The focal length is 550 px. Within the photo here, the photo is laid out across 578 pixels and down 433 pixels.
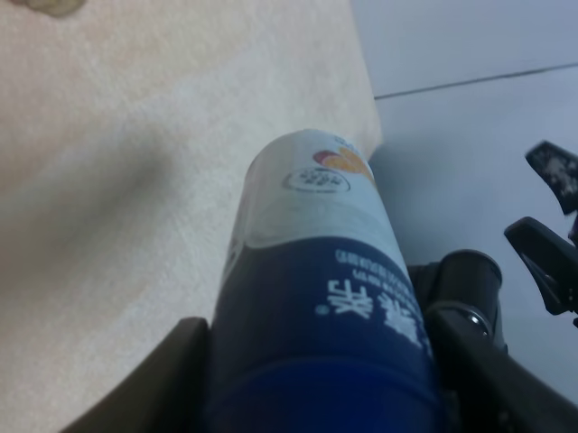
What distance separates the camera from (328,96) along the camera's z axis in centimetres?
63.8

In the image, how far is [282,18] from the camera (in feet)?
1.806

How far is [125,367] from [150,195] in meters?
0.115

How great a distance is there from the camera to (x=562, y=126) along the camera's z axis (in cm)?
71.7

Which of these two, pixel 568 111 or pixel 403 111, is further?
pixel 403 111

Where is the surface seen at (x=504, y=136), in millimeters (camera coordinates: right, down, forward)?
(295, -106, 755)

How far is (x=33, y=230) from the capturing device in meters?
0.305

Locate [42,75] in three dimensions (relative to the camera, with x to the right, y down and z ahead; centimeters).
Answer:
(-13.8, -7.8, 31.3)

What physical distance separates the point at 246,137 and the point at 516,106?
42.3cm

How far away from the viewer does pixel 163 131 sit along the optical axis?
0.393 m

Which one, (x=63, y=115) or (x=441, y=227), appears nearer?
(x=63, y=115)

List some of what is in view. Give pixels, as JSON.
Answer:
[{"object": "bottle", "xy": [316, 299]}]

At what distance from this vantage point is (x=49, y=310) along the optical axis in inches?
12.25

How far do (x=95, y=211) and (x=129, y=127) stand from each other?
63mm

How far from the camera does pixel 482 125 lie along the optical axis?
2.491 feet

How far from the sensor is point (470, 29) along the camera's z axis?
69.3 cm

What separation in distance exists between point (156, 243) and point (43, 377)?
0.371ft

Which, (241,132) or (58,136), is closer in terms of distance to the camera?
(58,136)
